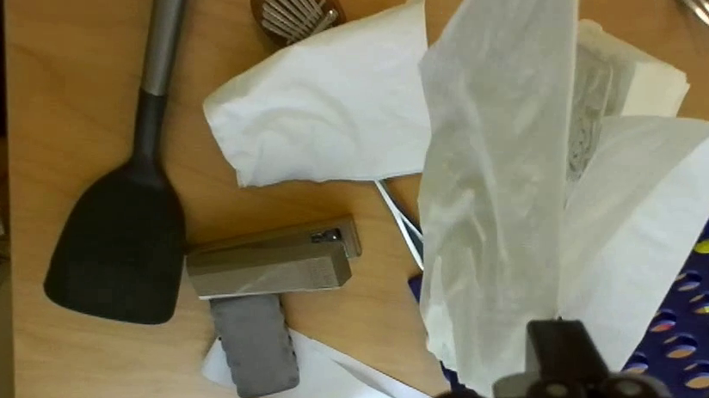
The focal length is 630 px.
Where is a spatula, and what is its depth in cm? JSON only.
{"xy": [115, 267], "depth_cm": 48.2}
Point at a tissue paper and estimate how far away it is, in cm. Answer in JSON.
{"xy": [317, 117], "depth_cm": 45.6}
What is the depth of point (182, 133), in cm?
47.6
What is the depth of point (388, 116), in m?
0.46
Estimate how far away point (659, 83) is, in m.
0.34
